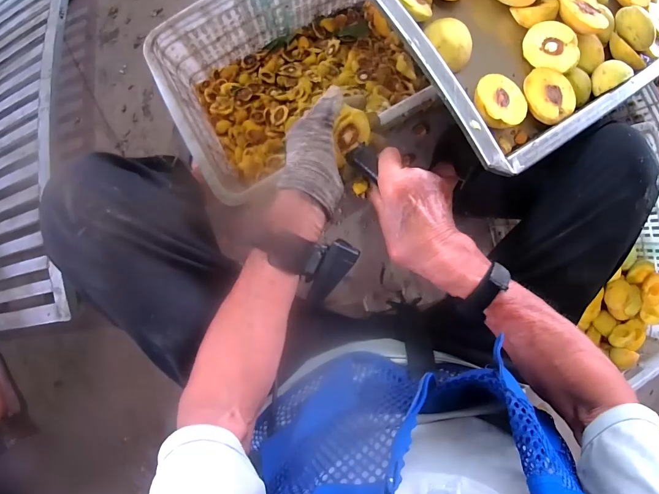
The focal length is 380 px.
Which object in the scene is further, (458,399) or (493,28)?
(493,28)

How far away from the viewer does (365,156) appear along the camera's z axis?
40.7 centimetres

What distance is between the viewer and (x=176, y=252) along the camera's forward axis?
35.6 centimetres

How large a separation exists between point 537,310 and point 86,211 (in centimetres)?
44.0

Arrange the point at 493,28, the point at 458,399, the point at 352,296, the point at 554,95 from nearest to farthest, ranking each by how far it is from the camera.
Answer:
the point at 458,399
the point at 554,95
the point at 493,28
the point at 352,296

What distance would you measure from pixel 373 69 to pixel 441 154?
22.7 cm

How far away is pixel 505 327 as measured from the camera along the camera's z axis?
1.078 feet

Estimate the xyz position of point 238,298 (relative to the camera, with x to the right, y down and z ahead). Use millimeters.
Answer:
(-87, 50, 351)

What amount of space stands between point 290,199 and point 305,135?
0.068 m

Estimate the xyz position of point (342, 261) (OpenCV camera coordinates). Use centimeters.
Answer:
(1.3, 1.5, 38.2)

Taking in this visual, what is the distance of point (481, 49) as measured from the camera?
0.410 metres

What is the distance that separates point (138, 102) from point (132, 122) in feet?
0.173

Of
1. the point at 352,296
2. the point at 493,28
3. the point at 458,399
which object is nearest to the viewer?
the point at 458,399

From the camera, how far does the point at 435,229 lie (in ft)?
1.189

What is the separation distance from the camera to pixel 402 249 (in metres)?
0.376

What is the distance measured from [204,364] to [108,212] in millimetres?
167

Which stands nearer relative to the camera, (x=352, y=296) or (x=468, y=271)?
(x=468, y=271)

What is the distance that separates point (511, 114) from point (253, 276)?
0.322 metres

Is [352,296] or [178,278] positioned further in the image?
[352,296]

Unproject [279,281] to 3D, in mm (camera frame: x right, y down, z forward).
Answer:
(-48, 33, 360)

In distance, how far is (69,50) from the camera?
785mm

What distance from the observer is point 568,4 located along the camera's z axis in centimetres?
33.0

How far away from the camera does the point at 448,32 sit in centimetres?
36.3
